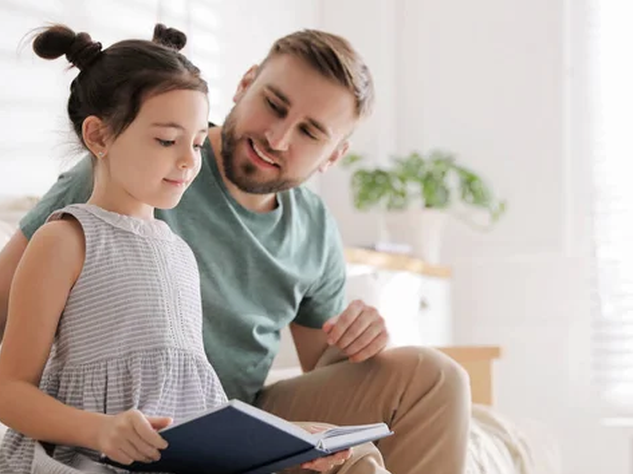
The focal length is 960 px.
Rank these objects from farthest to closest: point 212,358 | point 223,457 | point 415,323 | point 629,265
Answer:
point 629,265 > point 415,323 > point 212,358 > point 223,457

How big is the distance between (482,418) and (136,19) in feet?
4.30

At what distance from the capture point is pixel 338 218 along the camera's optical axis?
12.6 ft

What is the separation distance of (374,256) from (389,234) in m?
0.79

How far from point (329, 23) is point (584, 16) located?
0.98 metres

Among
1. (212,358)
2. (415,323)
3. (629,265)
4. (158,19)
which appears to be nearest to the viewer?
(212,358)

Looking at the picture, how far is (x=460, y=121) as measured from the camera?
3770 millimetres

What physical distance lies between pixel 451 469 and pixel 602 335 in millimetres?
2324

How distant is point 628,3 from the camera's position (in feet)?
11.9

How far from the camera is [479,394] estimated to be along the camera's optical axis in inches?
103

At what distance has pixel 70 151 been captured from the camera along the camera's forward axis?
118 cm

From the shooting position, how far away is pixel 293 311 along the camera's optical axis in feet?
5.29

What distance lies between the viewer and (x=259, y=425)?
0.84m

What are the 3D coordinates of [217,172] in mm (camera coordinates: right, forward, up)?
(-162, 1571, 107)

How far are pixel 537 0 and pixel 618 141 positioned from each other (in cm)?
62

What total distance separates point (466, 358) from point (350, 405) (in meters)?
1.13

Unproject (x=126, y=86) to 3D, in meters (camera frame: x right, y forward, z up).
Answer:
(-0.22, 1.09, 0.17)

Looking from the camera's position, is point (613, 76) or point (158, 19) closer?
point (158, 19)

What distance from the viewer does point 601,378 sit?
355cm

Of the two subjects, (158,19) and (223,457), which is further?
(158,19)

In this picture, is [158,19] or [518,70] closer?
[158,19]

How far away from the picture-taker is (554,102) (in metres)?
3.65

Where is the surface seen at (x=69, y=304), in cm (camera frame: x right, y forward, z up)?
(-27, 102, -7)
